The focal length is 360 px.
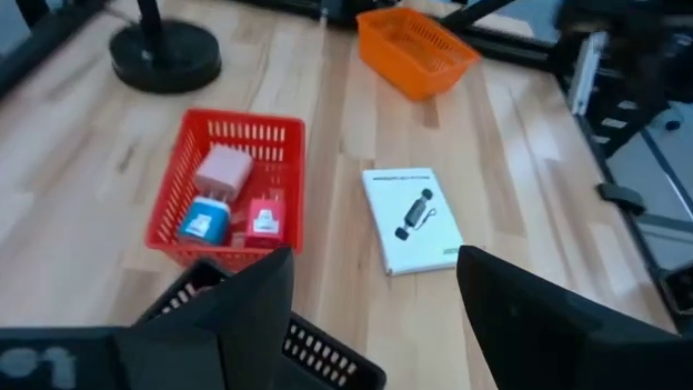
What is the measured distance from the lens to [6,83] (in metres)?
0.387

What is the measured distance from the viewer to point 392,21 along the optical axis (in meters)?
0.595

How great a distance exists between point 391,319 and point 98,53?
477mm

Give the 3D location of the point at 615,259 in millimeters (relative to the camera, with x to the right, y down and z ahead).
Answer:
(308, 74, 406)

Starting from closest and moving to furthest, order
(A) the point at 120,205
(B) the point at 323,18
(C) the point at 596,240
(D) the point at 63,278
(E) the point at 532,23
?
(D) the point at 63,278
(A) the point at 120,205
(C) the point at 596,240
(B) the point at 323,18
(E) the point at 532,23

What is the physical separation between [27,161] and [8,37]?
9.56 inches

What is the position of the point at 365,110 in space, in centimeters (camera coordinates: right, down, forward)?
(2.6, -11.4, 48.6)

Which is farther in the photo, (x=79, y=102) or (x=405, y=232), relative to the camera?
(x=79, y=102)

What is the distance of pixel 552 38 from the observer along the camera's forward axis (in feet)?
2.166

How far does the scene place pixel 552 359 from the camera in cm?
6.5

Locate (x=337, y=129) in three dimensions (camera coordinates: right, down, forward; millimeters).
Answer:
(-12, -82, 452)

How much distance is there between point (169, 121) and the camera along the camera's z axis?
40.7cm

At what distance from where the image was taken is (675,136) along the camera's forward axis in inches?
91.23

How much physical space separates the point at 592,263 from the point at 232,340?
448 mm

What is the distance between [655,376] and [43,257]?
1.240 ft

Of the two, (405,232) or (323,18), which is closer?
(405,232)

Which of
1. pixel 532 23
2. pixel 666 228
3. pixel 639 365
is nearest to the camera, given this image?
pixel 639 365

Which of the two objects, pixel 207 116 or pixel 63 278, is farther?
pixel 207 116

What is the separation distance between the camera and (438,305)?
0.330 m

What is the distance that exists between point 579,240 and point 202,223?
0.407 m

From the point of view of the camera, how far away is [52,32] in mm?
445

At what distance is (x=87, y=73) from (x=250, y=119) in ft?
0.784

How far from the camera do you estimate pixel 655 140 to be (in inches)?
88.45
